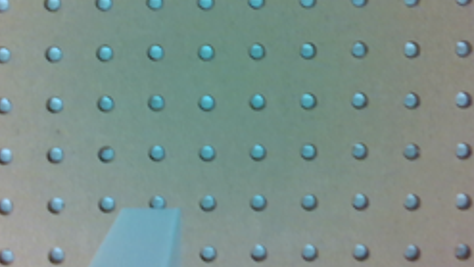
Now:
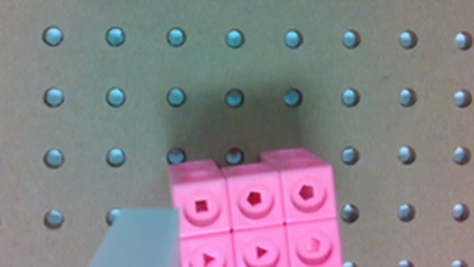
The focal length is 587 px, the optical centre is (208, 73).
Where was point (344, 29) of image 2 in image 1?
out of view
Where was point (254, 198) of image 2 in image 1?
out of view
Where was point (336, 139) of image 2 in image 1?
out of view
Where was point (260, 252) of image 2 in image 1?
out of view
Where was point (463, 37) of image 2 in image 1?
out of view
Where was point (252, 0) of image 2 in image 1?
out of view
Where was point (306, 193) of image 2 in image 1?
out of view
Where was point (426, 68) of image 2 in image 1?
out of view
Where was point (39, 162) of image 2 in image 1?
out of view
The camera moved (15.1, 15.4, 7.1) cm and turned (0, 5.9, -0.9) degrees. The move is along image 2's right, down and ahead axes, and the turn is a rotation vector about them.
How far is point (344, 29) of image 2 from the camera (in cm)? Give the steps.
Same point in image 1: out of view, so can't triangulate
Depth by eye ≈ 23.9 cm
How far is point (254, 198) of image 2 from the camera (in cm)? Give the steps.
Same point in image 1: out of view, so can't triangulate
Depth by eye ≈ 20.4 cm
